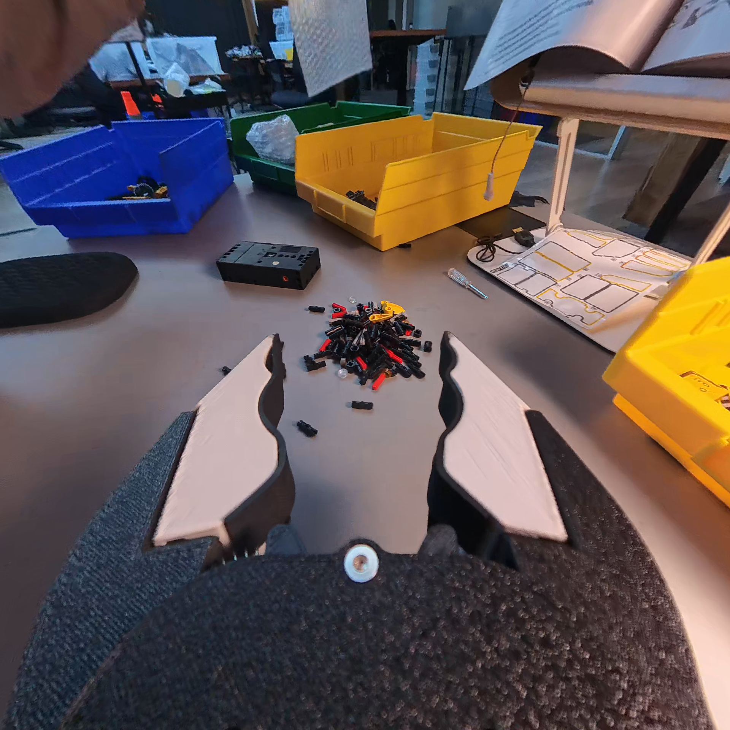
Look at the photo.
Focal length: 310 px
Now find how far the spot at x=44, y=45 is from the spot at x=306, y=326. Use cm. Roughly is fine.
33 centimeters

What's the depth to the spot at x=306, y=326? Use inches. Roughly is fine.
12 inches

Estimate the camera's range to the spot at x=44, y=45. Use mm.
266 millimeters

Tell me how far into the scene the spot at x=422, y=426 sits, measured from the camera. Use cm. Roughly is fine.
22 centimeters

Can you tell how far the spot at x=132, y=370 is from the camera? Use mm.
266 millimeters

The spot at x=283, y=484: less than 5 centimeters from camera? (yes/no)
No

